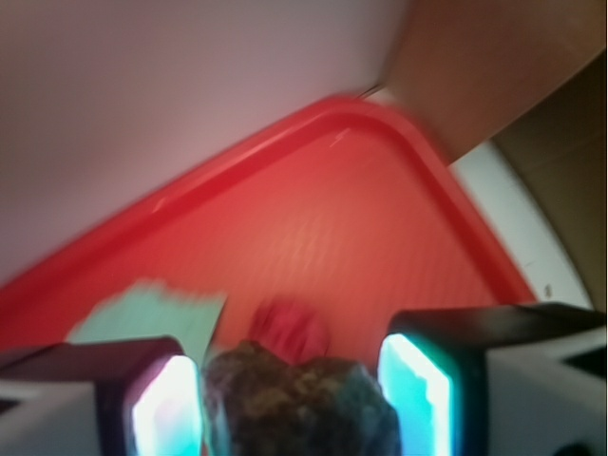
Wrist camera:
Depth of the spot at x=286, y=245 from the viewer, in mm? 210 mm
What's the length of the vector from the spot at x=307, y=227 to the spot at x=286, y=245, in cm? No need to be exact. 2 cm
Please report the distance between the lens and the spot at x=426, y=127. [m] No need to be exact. 0.20 m
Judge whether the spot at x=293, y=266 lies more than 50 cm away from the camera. no
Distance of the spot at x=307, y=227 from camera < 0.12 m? no
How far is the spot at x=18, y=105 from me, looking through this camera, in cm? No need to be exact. 11 cm
